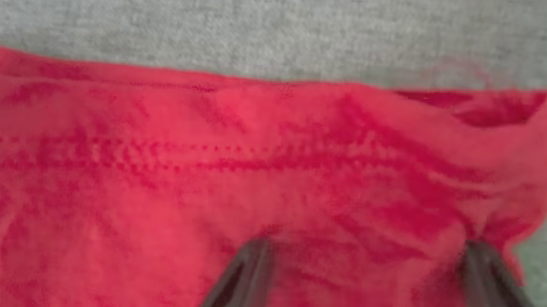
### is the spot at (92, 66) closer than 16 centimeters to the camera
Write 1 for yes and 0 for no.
1

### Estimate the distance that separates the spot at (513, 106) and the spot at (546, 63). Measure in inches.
Estimated: 0.5 inches.

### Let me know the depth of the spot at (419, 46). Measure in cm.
11.1 centimeters from the camera.

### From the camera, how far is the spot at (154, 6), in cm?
I'd estimate 13.0 centimeters.

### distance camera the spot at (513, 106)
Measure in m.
About 0.103 meters from the camera.

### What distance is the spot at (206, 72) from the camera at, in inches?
The spot at (206, 72) sits about 4.8 inches away.

